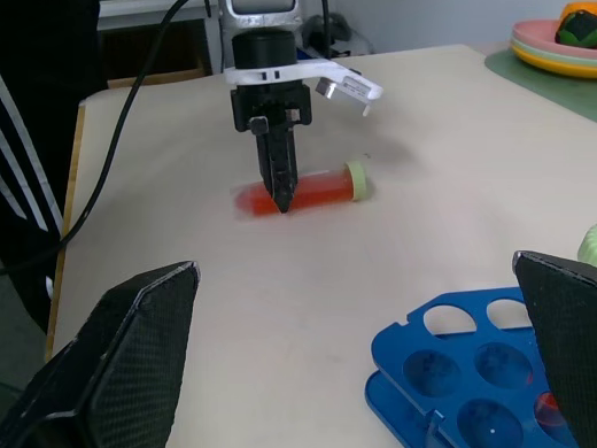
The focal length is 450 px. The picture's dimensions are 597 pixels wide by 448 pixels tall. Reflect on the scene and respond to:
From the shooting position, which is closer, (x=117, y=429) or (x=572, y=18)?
(x=117, y=429)

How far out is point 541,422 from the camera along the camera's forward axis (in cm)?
20.4

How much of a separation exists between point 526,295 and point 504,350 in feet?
0.514

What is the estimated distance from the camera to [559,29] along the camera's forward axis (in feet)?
2.063

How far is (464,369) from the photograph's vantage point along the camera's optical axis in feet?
0.718

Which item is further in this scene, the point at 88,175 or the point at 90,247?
the point at 88,175

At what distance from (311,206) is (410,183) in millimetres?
102

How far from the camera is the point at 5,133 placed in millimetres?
654

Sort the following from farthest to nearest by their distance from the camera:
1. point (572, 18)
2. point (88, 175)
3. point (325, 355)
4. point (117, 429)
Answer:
point (572, 18)
point (88, 175)
point (325, 355)
point (117, 429)

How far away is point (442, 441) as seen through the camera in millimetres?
194

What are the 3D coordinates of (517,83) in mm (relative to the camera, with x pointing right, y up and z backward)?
(317, 205, -649)

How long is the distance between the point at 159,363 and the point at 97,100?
0.719 meters

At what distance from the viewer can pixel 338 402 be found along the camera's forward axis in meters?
0.254

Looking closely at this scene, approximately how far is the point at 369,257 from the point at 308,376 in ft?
0.377

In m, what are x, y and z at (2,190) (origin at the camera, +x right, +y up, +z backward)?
(-0.445, 0.051, -0.692)

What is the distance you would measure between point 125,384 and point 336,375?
0.221m

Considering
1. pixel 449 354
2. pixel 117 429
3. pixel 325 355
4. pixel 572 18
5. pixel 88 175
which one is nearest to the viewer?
pixel 117 429

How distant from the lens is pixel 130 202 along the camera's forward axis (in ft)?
1.380

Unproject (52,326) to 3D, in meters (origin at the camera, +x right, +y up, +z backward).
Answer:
(-0.169, -0.070, -0.311)

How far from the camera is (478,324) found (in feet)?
0.794

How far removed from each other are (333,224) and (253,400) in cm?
17.1

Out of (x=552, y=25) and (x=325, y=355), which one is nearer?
(x=325, y=355)

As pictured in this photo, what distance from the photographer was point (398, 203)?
40.5cm
